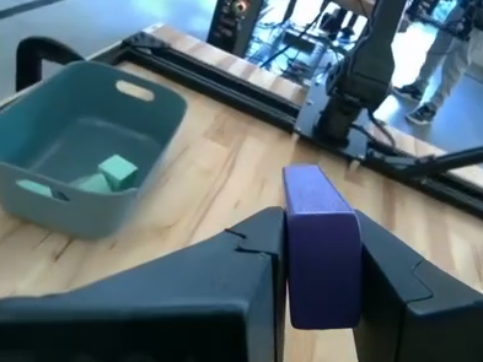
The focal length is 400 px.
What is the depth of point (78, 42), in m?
2.28
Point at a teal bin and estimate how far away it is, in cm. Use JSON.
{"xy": [95, 114], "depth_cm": 50.7}
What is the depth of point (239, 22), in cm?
261.7
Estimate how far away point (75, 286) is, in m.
0.35
